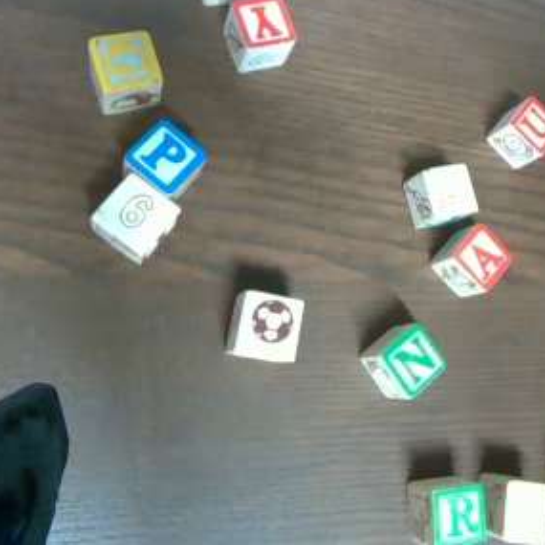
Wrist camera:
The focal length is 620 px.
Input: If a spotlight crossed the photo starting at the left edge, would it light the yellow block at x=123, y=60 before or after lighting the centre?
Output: before
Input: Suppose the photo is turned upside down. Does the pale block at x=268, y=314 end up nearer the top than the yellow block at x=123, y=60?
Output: yes
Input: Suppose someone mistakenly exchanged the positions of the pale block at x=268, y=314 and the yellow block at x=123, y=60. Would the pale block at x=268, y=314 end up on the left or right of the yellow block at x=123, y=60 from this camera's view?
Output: left
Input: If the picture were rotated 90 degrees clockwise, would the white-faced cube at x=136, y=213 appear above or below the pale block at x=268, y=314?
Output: above
